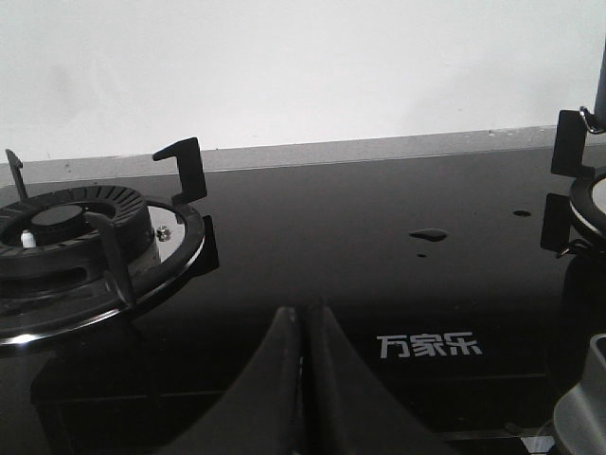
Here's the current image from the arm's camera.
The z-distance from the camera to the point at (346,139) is 55.3 centimeters.
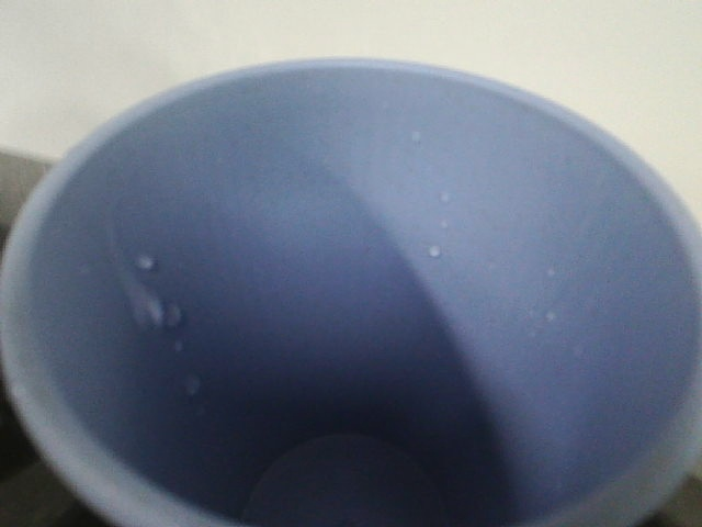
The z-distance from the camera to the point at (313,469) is 14.4 centimeters.
